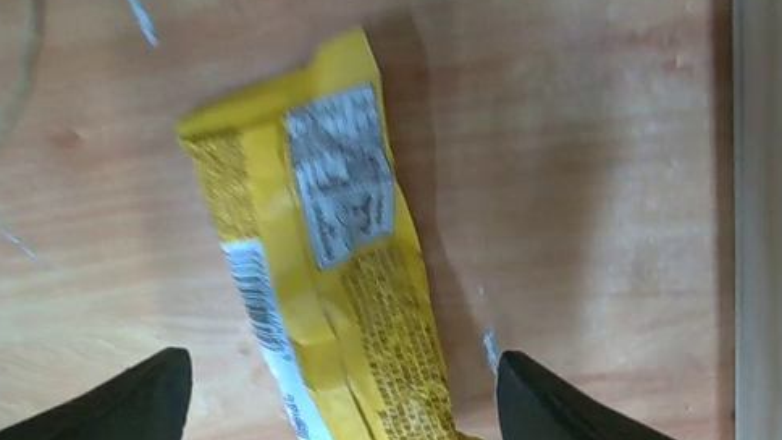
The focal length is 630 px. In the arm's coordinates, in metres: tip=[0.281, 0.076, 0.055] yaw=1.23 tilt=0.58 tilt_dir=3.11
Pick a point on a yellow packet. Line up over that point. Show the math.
Yellow packet: at (293, 151)
Spot straight below the gripper: (353, 344)
Gap right in the picture ≈ -0.017 m
Gap up in the picture ≈ 0.048 m
Picture right, in the arm's axes = (cos(yaw), sin(yaw)) = (cos(1.23), sin(1.23)) = (0.334, 0.942)
Picture up, in the arm's axes = (-sin(yaw), cos(yaw)) = (-0.942, 0.334)
Move = gap right × picture right + gap up × picture up = -0.017 × (0.334, 0.942) + 0.048 × (-0.942, 0.334) = (-0.051, 0.000) m
New position = tip + move = (0.281, 0.076) + (-0.051, 0.000) = (0.230, 0.076) m
Length of the move = √((-0.051)² + 0.000²) = 0.051 m
Lined up already (within 0.02 m)? 0.051 ≥ 0.02, so no
